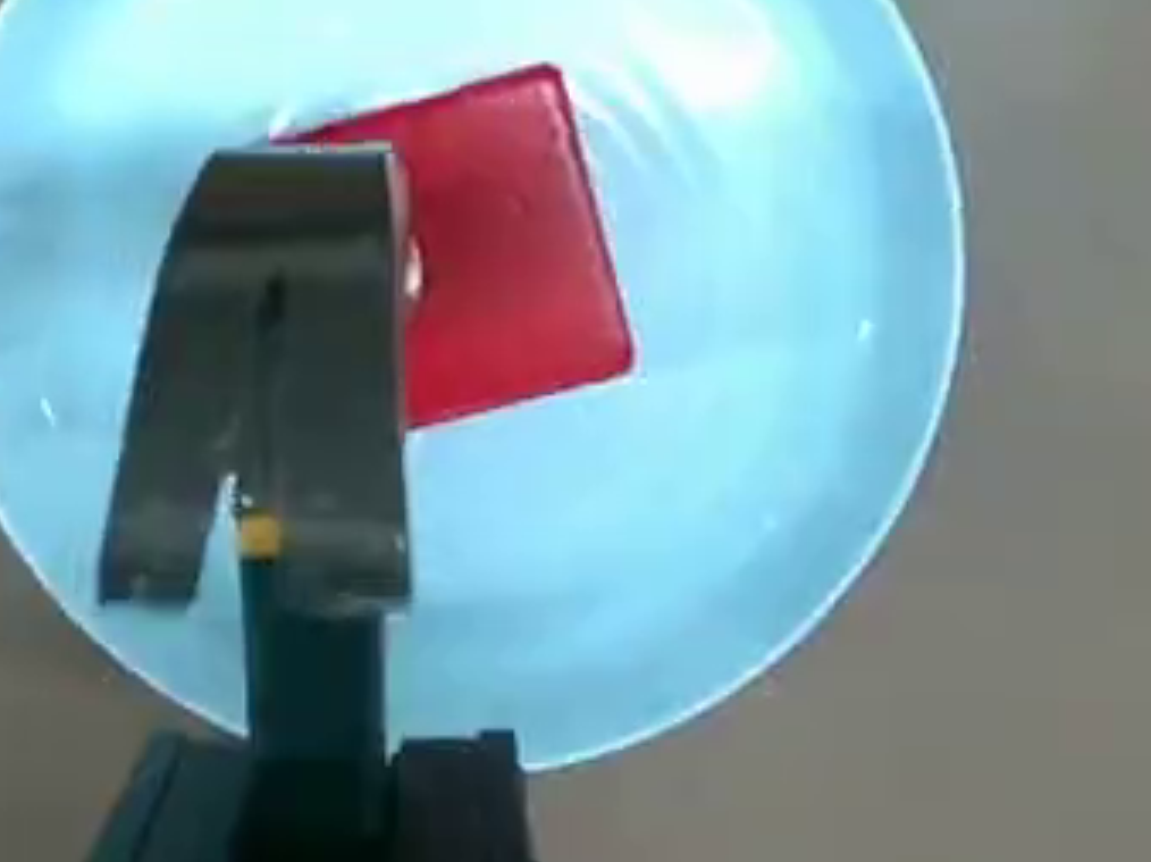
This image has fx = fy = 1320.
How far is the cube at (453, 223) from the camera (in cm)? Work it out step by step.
True size ≈ 4.9 cm
Endpoints: (419, 99), (505, 408)
Apparent size = √((505 − 419)² + (408 − 99)²) = 321 px
Distance = focal length × true size ÷ apparent size = 1320 × 4.9 ÷ 321 = 20.1 cm
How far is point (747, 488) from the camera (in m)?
0.257
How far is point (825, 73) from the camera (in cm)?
24.1
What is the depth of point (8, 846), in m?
0.280
